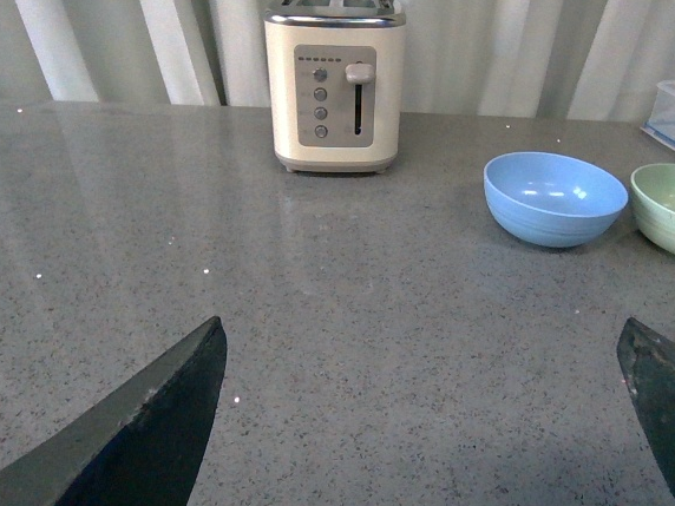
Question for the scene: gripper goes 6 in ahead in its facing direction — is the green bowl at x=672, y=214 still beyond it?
Yes.
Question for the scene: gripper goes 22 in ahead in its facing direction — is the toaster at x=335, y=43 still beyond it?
No.
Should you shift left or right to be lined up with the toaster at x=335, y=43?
Left.
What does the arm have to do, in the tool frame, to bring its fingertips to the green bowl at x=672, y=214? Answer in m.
Right: 0.260 m, down: 0.124 m and forward: 0.296 m.
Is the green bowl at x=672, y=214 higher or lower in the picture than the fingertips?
Higher.
